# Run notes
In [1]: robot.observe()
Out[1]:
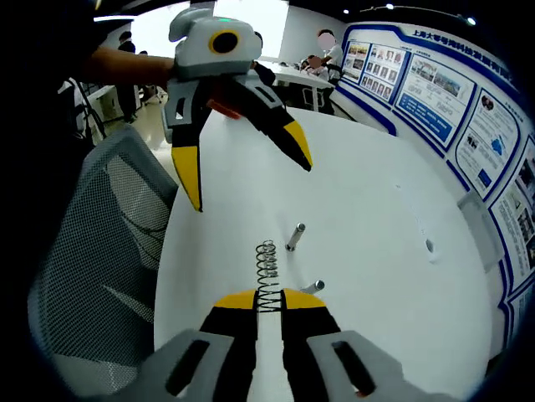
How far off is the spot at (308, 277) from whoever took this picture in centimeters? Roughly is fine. 24 centimetres
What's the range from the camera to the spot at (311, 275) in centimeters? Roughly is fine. 24 centimetres
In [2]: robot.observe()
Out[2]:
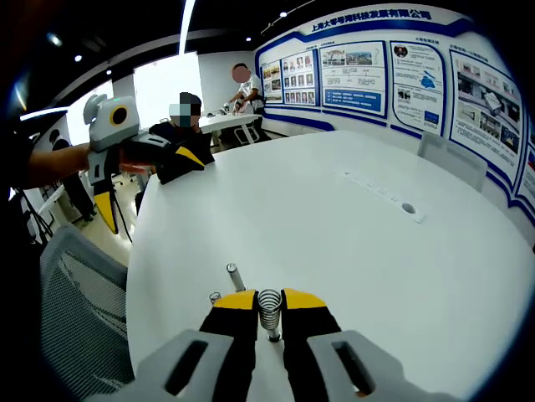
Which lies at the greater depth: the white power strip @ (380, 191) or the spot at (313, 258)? The white power strip @ (380, 191)
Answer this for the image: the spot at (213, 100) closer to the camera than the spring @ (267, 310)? No
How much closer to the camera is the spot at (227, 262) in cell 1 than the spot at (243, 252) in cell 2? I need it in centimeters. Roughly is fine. 4 centimetres
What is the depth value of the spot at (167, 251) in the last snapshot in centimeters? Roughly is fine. 28 centimetres
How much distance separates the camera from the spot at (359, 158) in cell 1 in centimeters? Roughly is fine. 50 centimetres
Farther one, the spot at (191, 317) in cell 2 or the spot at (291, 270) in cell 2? The spot at (291, 270) in cell 2
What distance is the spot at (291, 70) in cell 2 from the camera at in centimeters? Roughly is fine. 267 centimetres
